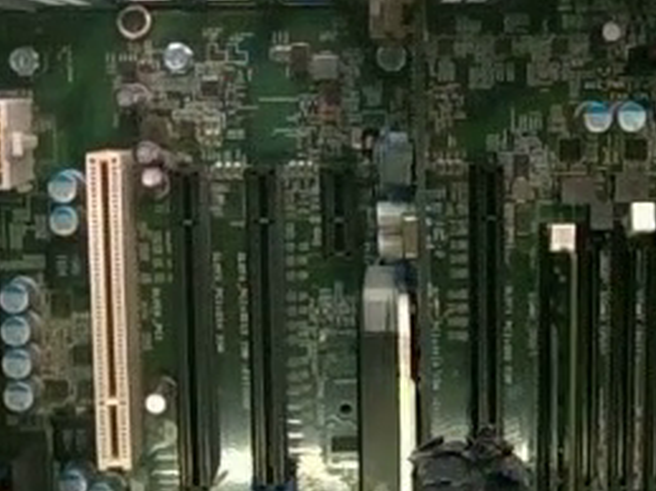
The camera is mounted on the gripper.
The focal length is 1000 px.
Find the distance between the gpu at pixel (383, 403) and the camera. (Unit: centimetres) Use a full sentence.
The distance between the lens and the gpu at pixel (383, 403) is 21.2 centimetres.

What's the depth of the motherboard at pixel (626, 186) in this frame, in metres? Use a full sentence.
Along the camera's viewing axis, the motherboard at pixel (626, 186) is 0.272 metres out.

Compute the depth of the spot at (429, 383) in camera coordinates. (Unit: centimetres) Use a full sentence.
The distance between the lens and the spot at (429, 383) is 28.3 centimetres.

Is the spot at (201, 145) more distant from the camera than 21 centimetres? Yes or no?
yes

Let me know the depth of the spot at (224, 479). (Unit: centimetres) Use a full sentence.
From where the picture was taken, the spot at (224, 479) is about 29.1 centimetres away.

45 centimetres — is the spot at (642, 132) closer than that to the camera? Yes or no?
yes

